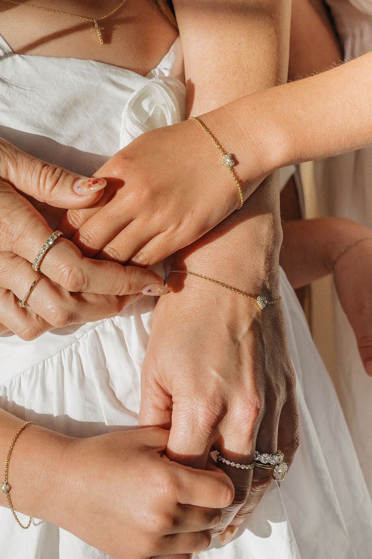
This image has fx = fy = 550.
the gold ring at (45, 249) longest visible dimension = 20 mm.
real length of the gold chain bracelet at (256, 300) = 59 mm.
nearer item, the gold ring at (45, 249) vs the gold chain bracelet at (256, 300) = The gold ring.
